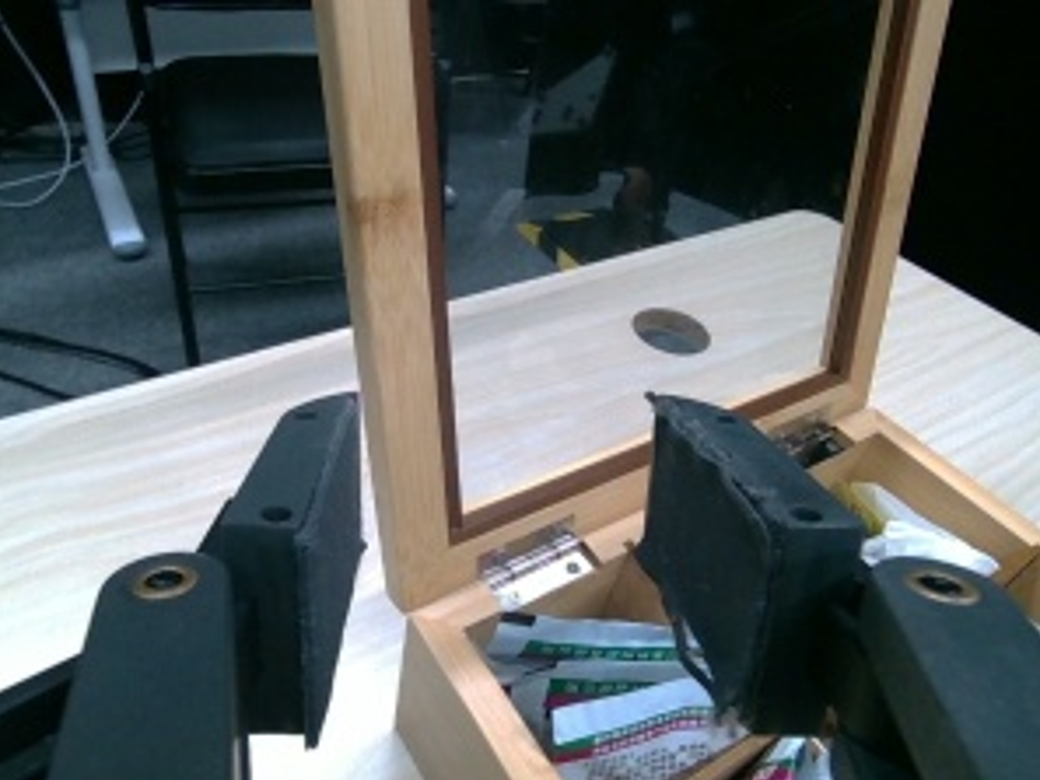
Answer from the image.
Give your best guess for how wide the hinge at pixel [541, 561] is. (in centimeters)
1.8 cm.

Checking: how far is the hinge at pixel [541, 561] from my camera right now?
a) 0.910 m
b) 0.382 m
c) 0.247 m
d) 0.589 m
c

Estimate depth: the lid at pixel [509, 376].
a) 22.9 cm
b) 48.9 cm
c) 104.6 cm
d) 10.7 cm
a

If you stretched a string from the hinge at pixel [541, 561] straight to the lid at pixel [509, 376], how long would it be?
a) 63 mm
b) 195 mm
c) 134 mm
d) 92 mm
a

